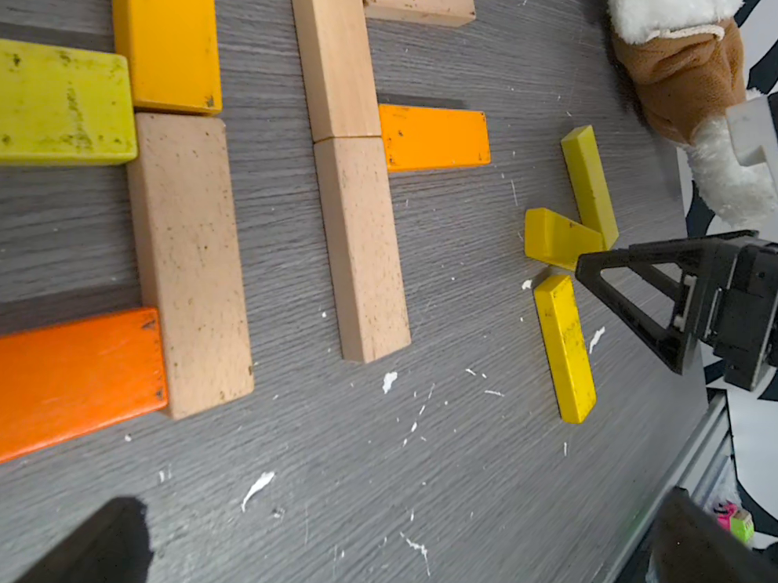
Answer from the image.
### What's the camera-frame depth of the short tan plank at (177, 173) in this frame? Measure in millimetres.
167 mm.

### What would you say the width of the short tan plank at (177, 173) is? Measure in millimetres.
31 mm.

